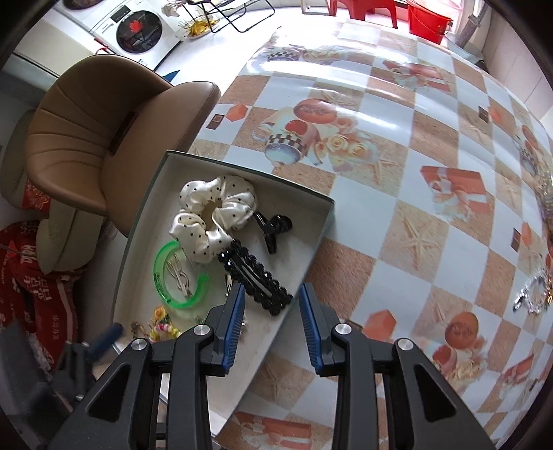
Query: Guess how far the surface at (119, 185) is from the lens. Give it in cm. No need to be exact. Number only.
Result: 49
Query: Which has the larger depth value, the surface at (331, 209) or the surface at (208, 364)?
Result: surface at (331, 209)
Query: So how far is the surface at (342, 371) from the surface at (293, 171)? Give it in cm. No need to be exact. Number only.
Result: 19
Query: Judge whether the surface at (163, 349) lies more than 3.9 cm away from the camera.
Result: yep
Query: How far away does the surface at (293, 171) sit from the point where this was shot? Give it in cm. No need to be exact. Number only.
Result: 21
